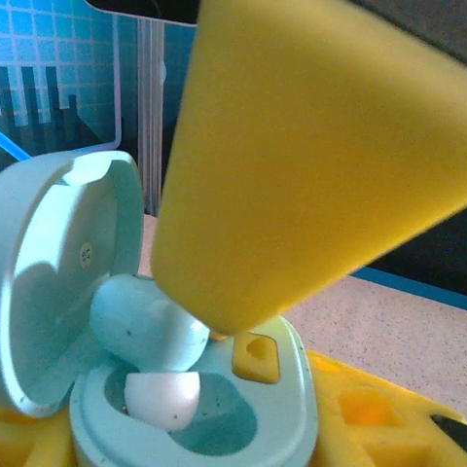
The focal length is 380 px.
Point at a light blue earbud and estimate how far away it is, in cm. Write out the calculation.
Location: (136, 321)
Edges: (99, 288), (190, 367)
Size in the image = √((190 − 99)² + (367 − 288)²) = 121 px
True size ≈ 2.0 cm
Depth = focal length × true size ÷ size in the image = 380 × 2.0 ÷ 121 = 6.3 cm
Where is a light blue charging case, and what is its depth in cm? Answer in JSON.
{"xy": [52, 229], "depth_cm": 6.3}
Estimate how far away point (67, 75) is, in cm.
62.8
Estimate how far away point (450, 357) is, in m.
0.457
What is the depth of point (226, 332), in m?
0.049
